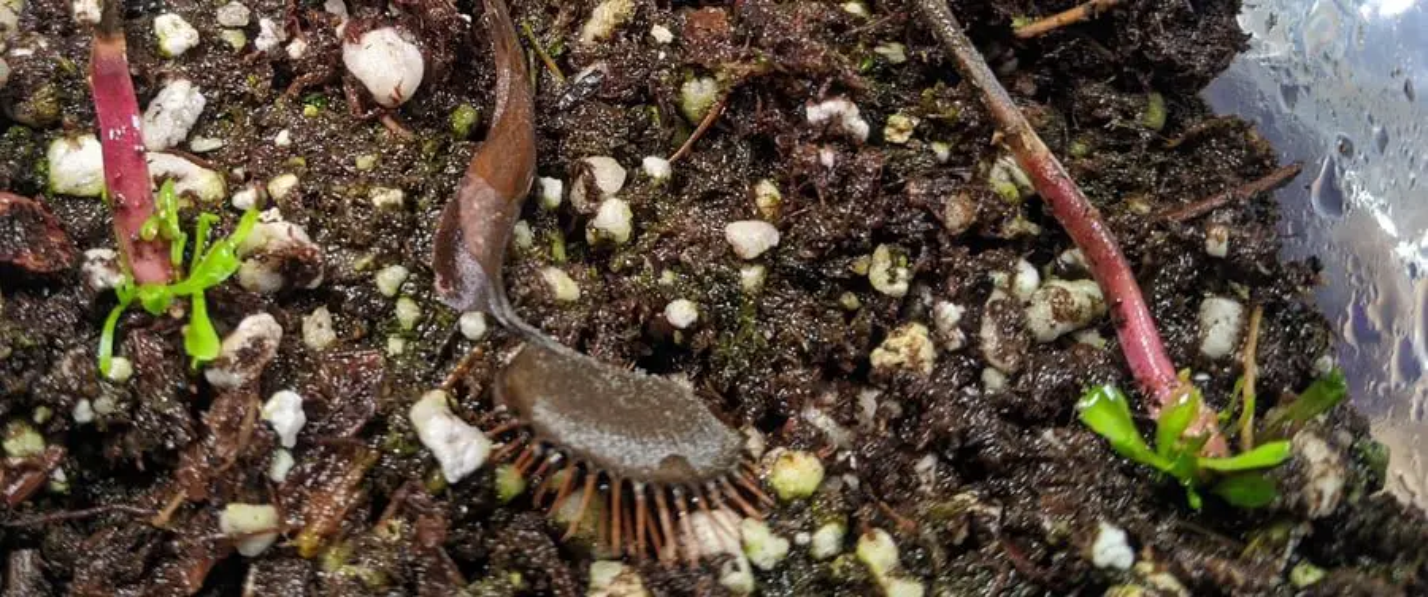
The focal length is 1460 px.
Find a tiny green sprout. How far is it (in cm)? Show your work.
Location: (1182, 448)
Edges: (1078, 402), (1276, 493)
Apparent span = sqrt((1276 - 1078)^2 + (493 - 402)^2) = 218 px
True span: about 1.6 cm
Depth = focal length * true span / apparent span = 1460 * 1.6 / 218 = 10.7 cm
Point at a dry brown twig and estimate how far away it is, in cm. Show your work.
Location: (1233, 194)
Edges: (1157, 218), (1301, 169)
Apparent span = sqrt((1301 - 1157)^2 + (218 - 169)^2) = 152 px
True span: about 1.3 cm
Depth = focal length * true span / apparent span = 1460 * 1.3 / 152 = 12.5 cm
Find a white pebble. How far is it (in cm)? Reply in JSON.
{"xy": [448, 437], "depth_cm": 10.5}
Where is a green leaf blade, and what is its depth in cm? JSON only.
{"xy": [1116, 424], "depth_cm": 10.8}
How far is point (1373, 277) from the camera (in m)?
0.124
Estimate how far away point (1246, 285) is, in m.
0.121
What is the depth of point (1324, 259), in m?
0.125
